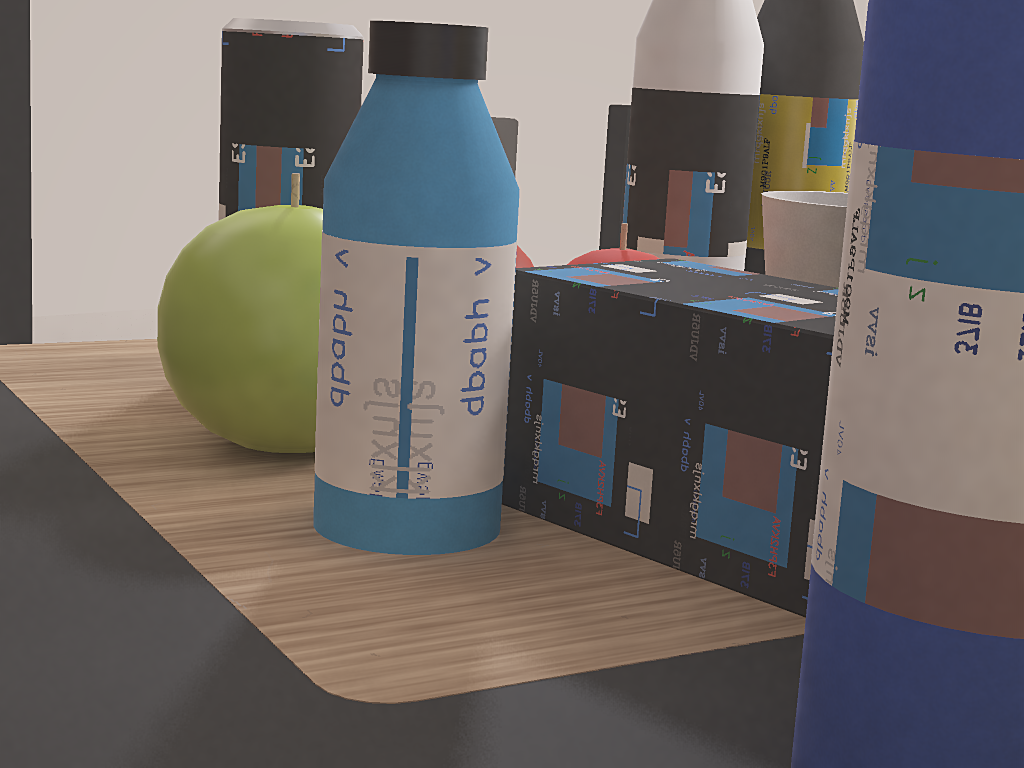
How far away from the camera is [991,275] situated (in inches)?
9.31

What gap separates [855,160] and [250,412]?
0.241m

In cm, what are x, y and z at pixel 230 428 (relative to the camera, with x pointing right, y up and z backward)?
(-8.4, -1.3, -46.3)

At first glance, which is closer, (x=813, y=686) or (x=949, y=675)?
(x=949, y=675)

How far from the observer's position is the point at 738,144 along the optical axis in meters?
0.714

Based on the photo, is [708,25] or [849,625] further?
[708,25]

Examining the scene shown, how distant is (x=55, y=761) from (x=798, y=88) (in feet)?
1.837

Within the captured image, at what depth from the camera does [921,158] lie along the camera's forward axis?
0.241 meters

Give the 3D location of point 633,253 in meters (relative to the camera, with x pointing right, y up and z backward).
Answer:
(0.047, 0.050, -0.595)

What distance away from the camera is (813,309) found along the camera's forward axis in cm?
38.8

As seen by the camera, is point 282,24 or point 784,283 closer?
point 784,283

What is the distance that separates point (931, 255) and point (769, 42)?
530 millimetres

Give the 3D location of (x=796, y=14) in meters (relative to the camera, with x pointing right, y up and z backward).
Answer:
(0.137, 0.178, -0.743)

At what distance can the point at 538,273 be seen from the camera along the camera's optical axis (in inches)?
16.71

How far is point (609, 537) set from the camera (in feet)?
1.347

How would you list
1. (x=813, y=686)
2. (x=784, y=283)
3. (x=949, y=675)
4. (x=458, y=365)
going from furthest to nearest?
(x=784, y=283)
(x=458, y=365)
(x=813, y=686)
(x=949, y=675)

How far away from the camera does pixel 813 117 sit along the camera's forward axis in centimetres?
74.6

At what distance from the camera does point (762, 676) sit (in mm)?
329

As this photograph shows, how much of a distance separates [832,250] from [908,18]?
12.71 inches

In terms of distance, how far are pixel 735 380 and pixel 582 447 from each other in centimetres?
5.8

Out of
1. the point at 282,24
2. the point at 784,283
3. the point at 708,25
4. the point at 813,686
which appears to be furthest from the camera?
the point at 708,25

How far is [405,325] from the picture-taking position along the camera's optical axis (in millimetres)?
382

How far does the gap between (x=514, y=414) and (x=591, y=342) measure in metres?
0.038
